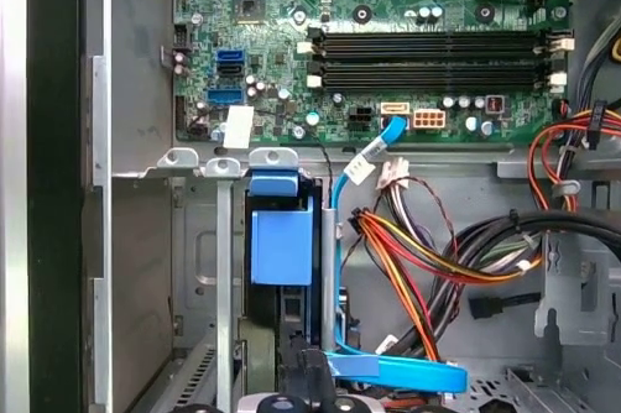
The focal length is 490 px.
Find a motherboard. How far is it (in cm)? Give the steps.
Pixel: (339, 10)
Opposite edges: (175, 12), (569, 12)
Size in pixels = 569 - 175 = 394 px
True size ~ 24.4 cm
Distance from the camera = focal length * true size / size in pixels = 490 * 24.4 / 394 = 30.3 cm
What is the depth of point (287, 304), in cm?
17.7
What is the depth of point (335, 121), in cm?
30.8
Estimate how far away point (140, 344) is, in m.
0.258
